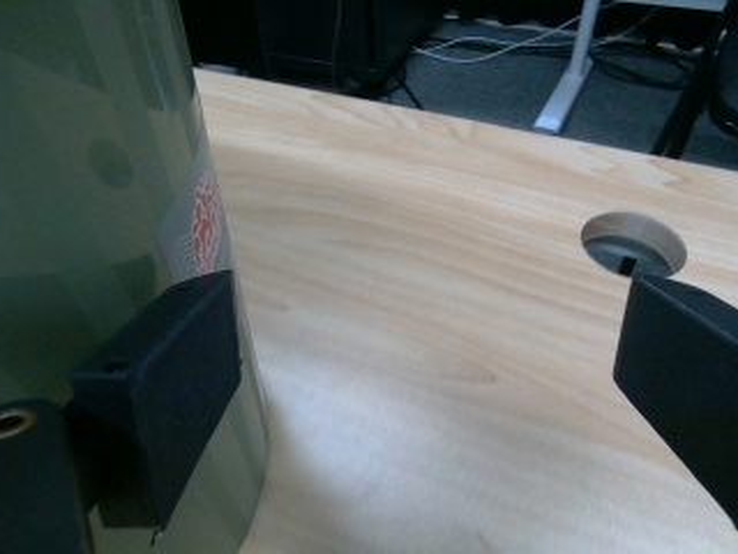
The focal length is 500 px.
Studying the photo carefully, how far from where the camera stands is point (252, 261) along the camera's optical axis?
0.848 ft

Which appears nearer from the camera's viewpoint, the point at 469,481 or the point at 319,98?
the point at 469,481

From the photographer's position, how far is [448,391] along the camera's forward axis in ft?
0.659

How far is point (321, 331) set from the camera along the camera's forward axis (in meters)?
0.225

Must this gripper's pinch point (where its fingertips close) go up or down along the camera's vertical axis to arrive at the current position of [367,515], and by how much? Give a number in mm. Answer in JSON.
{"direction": "down", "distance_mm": 75}

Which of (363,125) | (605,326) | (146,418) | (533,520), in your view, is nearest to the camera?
(146,418)

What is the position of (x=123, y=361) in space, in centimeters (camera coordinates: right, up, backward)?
(-3.2, -1.1, -6.5)

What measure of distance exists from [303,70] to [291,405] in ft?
4.784

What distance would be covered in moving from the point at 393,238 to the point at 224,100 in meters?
0.203

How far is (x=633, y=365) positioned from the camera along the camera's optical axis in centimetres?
9.4

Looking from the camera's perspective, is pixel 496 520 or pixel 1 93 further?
pixel 496 520

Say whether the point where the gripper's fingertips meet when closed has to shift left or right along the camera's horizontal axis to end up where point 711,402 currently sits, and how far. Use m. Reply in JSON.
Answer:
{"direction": "right", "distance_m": 0.041}

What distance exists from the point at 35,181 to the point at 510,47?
198.0 centimetres

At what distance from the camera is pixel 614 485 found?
6.75 inches

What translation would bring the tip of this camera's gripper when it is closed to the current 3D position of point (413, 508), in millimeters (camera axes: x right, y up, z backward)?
(5, -73, -59)

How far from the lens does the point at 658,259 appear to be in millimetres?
251

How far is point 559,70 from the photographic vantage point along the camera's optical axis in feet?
5.448

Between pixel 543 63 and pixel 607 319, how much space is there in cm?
173.3

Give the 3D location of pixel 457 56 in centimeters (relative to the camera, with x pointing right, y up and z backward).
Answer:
(31.7, 78.6, -177.7)

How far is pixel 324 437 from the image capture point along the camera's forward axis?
0.626 ft

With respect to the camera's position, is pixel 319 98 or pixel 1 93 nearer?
pixel 1 93

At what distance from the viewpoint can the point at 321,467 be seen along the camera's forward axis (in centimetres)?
18.3

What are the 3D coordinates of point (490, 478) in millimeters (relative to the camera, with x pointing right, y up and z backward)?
(43, -71, -176)

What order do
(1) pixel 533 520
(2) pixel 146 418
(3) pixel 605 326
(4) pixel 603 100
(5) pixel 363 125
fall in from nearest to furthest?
(2) pixel 146 418, (1) pixel 533 520, (3) pixel 605 326, (5) pixel 363 125, (4) pixel 603 100

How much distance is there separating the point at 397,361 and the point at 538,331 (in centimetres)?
6.3

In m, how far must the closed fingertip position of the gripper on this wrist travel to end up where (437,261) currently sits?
0.141
